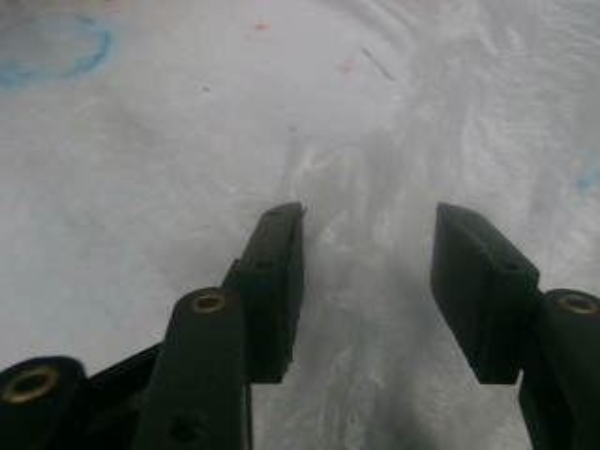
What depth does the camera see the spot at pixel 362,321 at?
Roughly 0.108 metres.
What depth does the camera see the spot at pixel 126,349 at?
Roughly 0.110 metres.
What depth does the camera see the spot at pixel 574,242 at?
Roughly 0.113 metres.
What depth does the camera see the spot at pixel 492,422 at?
Roughly 0.093 metres.
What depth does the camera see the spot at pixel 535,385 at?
Roughly 0.061 metres.
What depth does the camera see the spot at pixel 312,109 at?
Roughly 0.147 metres.
